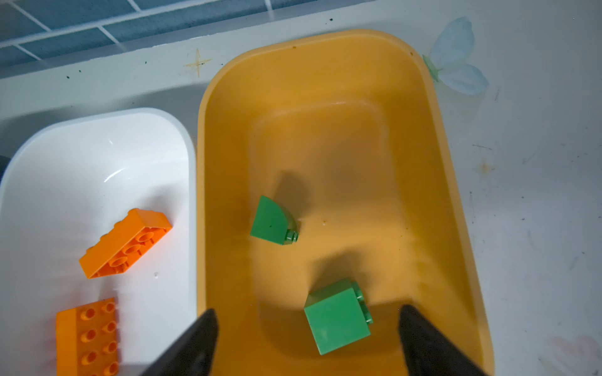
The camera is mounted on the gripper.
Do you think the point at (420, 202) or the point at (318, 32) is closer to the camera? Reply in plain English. Between the point at (420, 202) and the point at (318, 32), the one more in the foreground is the point at (420, 202).
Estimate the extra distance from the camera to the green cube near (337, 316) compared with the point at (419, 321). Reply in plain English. The camera's distance to the green cube near (337, 316) is greater than its distance to the point at (419, 321) by 0.069 m.
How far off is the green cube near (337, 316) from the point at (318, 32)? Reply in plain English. The green cube near (337, 316) lies at a distance from the point at (318, 32) of about 0.261 m.
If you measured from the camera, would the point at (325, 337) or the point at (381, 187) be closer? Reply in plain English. Of the point at (381, 187) and the point at (325, 337), the one nearer the lens is the point at (325, 337).
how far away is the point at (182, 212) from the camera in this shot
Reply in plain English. The camera sees the point at (182, 212) at a depth of 0.209 m.
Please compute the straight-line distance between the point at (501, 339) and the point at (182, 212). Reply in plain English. As the crow flies, the point at (501, 339) to the point at (182, 212) is 0.295 m.
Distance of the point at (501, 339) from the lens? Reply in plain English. The distance from the camera to the point at (501, 339) is 0.167 m.
